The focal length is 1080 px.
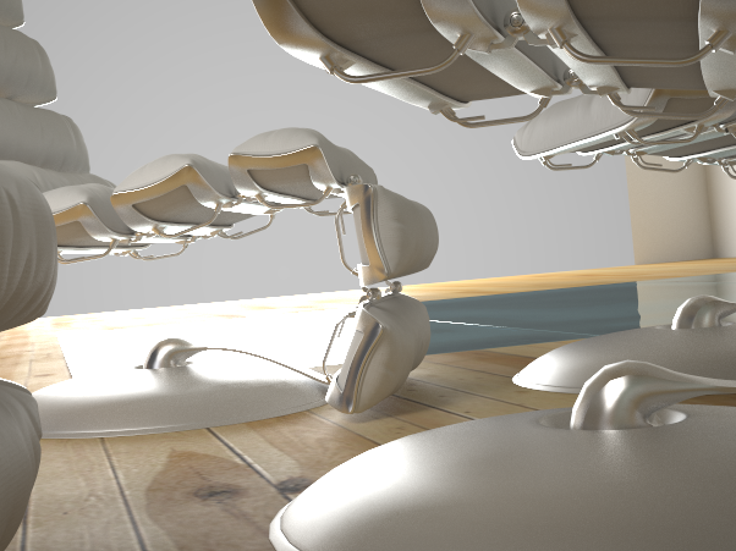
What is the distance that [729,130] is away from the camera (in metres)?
1.52

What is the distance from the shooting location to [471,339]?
2.55 m

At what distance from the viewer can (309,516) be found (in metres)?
0.81

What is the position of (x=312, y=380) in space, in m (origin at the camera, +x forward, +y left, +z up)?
(1.66, 0.09, -0.16)

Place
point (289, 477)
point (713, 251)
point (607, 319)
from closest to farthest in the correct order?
point (289, 477) < point (607, 319) < point (713, 251)

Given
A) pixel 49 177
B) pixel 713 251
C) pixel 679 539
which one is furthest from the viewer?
pixel 713 251

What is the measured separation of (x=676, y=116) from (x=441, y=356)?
1.23 meters

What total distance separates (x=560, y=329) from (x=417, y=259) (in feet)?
4.04

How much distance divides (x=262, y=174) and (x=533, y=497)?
79 centimetres

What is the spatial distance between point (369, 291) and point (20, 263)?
0.88 meters

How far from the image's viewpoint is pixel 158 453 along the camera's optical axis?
4.12ft

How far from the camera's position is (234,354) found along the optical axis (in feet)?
8.61

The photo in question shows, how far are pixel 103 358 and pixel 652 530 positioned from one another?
2.35m

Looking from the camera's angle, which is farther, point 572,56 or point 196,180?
point 196,180

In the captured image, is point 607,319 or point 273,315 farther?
point 273,315

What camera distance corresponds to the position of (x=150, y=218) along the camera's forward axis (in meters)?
1.46

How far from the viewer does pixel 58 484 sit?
1110mm

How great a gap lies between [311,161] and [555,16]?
28.8 inches

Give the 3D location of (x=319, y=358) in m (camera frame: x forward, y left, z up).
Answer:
(2.34, 0.11, -0.18)

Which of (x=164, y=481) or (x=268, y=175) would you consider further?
(x=268, y=175)

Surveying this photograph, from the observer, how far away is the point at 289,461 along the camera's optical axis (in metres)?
1.15

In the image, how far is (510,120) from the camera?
1.06m

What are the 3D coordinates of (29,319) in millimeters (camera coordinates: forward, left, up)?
(813, 258, -34)
